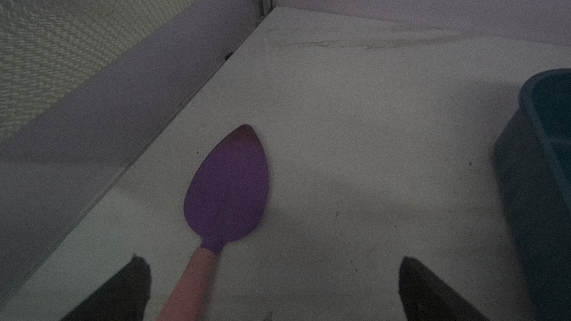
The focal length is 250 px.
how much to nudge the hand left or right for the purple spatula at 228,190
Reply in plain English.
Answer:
4.0 cm left, more or less.
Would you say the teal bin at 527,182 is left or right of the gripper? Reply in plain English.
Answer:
Right!
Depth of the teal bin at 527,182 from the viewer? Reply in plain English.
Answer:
I'd say 16.0 cm.
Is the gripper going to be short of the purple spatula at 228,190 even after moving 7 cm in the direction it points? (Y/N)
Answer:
Y
